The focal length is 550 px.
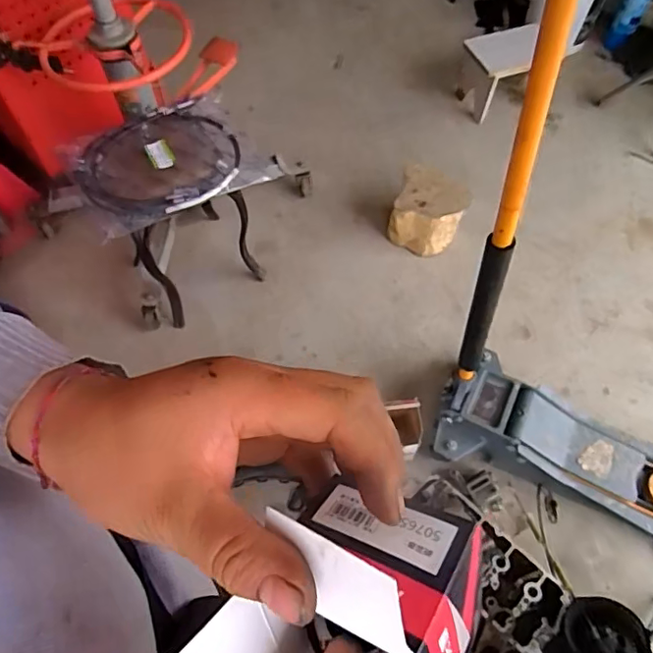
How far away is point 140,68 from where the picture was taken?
1.304 m

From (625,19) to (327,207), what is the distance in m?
1.400

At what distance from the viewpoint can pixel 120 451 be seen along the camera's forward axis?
0.199 m

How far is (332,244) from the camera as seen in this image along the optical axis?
1.784 meters

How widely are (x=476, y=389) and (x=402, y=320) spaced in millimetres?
366

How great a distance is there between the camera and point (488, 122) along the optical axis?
2.006m

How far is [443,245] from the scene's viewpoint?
167.5 cm

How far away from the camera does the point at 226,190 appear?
1.252 meters

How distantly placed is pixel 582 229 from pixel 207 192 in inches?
49.10

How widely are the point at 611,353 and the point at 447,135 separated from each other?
101.1 cm

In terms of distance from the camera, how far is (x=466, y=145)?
6.626 ft

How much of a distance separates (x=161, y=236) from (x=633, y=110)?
167.5cm

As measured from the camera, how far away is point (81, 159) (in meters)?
1.227

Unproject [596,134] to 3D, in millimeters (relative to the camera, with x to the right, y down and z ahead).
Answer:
(943, -671, 1961)

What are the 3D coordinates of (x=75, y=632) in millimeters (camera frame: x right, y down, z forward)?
(-116, 141, 243)

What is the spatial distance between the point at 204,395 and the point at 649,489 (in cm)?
140.7

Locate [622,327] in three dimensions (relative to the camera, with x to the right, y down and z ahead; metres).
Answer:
(0.843, 0.004, 1.578)

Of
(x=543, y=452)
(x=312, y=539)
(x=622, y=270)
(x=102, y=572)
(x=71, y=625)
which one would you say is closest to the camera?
(x=312, y=539)

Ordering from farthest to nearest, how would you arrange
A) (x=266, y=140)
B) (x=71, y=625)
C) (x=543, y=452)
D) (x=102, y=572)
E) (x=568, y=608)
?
(x=266, y=140), (x=543, y=452), (x=568, y=608), (x=102, y=572), (x=71, y=625)

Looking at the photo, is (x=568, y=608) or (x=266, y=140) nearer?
(x=568, y=608)

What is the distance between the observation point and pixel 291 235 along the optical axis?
182.0cm

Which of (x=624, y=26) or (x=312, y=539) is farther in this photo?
(x=624, y=26)
